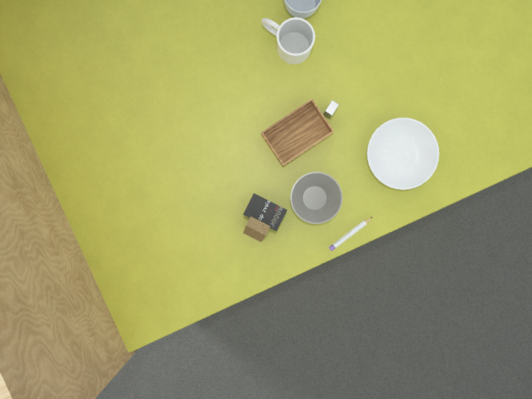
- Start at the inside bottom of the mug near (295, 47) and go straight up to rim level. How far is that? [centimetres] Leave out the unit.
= 8
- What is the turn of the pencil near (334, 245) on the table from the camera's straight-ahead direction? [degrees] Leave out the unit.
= 53
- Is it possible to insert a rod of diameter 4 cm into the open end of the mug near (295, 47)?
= yes
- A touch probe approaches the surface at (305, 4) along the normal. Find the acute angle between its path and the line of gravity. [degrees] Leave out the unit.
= 0
